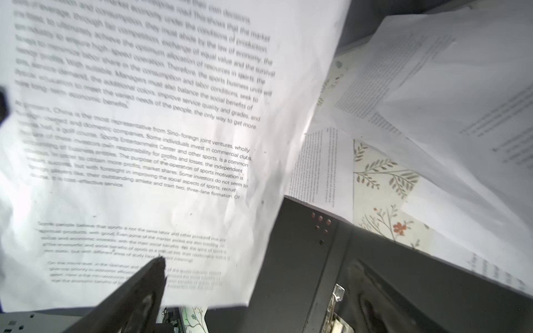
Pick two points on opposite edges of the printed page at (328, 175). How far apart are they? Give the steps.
Physical span ≈ 13.3 cm
Opposite edges: (318, 208), (343, 132)
Span in pixels = √((343 - 318)² + (208 - 132)²) = 80 px
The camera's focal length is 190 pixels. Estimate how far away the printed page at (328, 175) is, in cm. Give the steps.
Depth = focal length × physical span / span in pixels = 190 × 13.3 / 80 = 31.6 cm
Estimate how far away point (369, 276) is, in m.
0.080
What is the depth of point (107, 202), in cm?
12.9
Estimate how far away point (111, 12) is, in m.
0.097
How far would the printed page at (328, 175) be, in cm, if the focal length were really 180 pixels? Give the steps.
Depth = focal length × physical span / span in pixels = 180 × 13.3 / 80 = 29.9 cm
